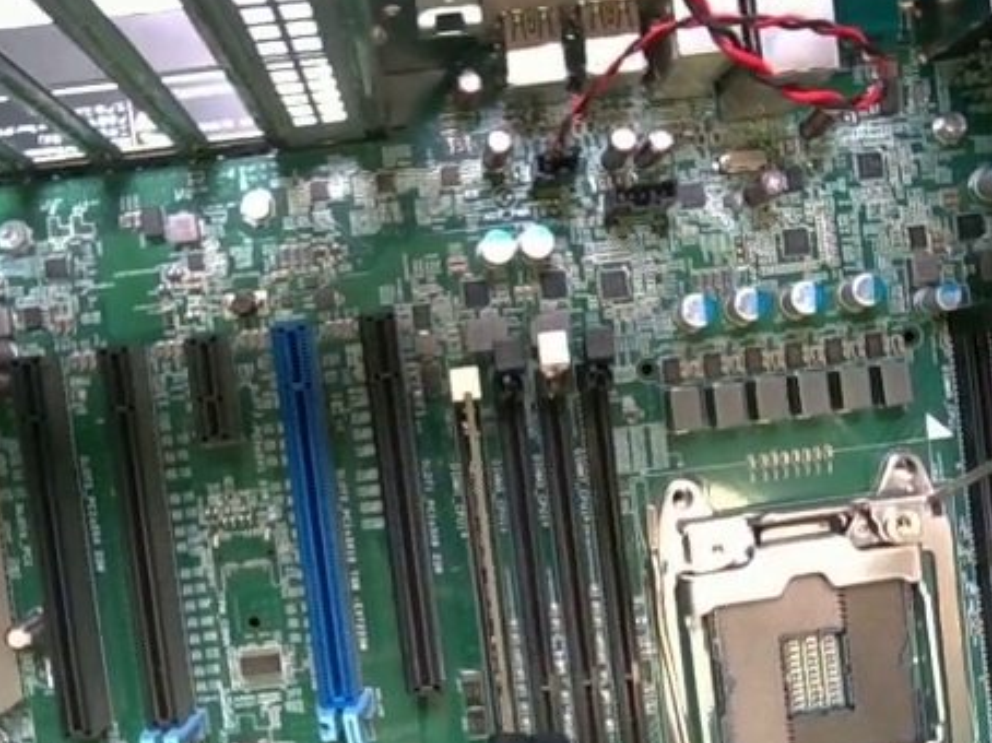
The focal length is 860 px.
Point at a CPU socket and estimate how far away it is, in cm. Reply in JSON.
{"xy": [809, 623], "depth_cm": 21.1}
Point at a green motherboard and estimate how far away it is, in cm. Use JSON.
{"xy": [121, 267], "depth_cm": 20.7}
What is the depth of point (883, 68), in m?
0.207
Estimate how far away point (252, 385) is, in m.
0.208
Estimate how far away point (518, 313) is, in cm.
21.0
